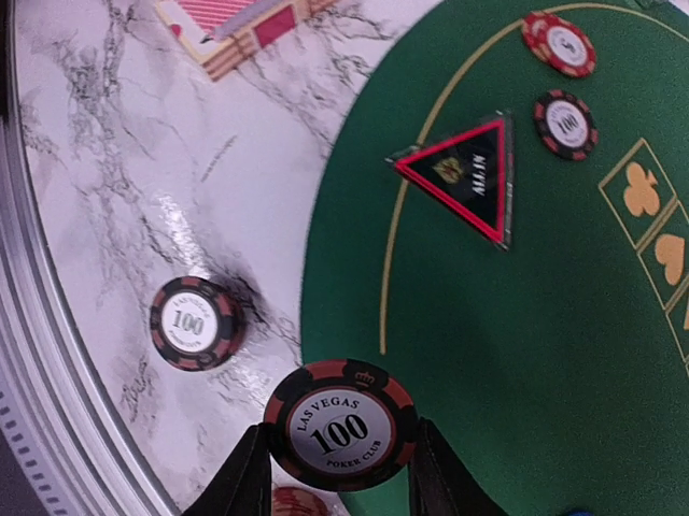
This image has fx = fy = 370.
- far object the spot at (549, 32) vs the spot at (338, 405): The spot at (549, 32)
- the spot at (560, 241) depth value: 16.3 cm
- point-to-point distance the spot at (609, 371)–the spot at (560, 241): 8.1 cm
